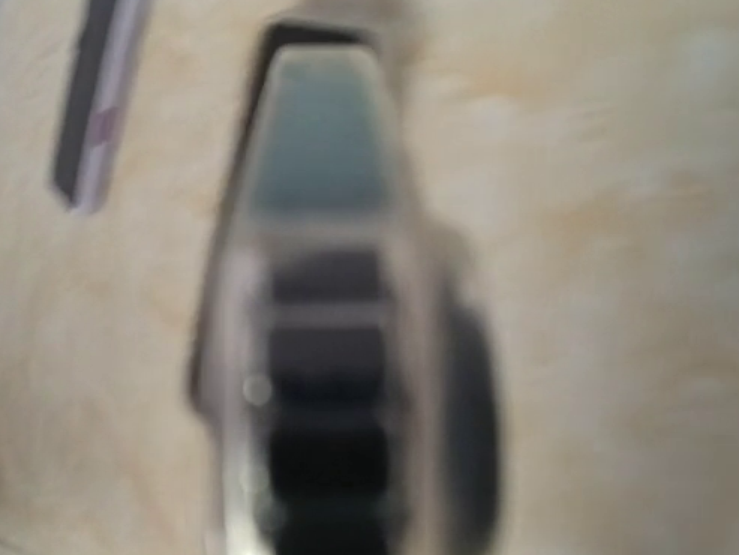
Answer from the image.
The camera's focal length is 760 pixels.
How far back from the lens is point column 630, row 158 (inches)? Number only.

6.4

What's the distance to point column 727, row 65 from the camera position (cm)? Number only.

14.6

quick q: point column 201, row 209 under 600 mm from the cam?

yes

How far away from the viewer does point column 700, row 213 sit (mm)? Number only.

149

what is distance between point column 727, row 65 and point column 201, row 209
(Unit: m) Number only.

0.218

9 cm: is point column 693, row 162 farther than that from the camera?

yes

